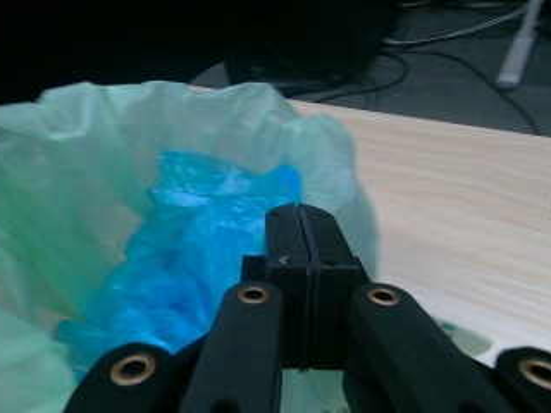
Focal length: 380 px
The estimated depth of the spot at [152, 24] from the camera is 121 cm.
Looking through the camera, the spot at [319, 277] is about 8 cm away.
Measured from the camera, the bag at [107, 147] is 18 cm away.
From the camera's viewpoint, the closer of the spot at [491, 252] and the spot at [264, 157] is the spot at [264, 157].
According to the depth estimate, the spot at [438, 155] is 38 cm from the camera.
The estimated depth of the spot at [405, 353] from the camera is 6 cm.
